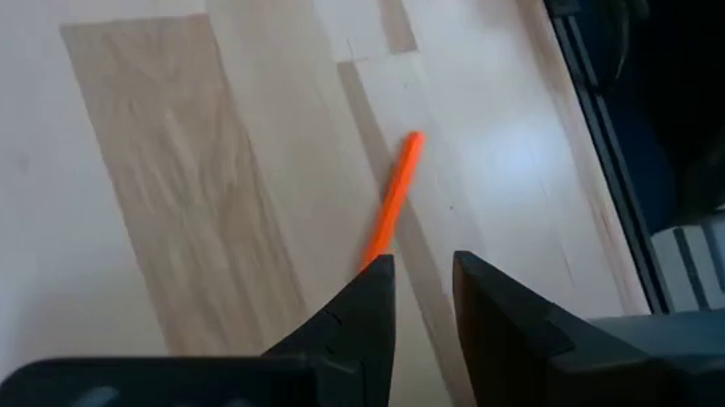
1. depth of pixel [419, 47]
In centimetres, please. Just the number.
20
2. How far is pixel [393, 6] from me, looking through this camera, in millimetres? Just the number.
202
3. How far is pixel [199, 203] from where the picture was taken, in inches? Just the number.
6
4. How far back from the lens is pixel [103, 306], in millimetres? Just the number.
137
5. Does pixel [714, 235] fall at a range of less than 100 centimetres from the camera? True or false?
True
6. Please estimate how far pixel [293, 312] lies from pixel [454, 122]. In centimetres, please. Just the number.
12
